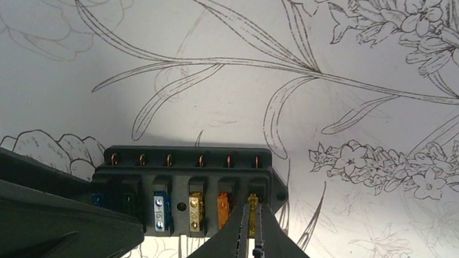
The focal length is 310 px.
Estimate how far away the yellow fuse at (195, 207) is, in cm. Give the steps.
True span ≈ 2.1 cm
Edge pixels: (195, 192), (197, 231)
Apparent span = √((197 - 195)² + (231 - 192)²) = 39 px
Depth = focal length × true span / apparent span = 310 × 2.1 / 39 = 16.7 cm
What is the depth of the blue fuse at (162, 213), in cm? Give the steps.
True span ≈ 2.1 cm
Edge pixels: (161, 191), (163, 231)
Apparent span = √((163 - 161)² + (231 - 191)²) = 40 px
Depth = focal length × true span / apparent span = 310 × 2.1 / 40 = 16.3 cm
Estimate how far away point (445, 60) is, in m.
0.168
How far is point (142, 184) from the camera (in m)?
0.160
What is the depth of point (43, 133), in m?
0.178
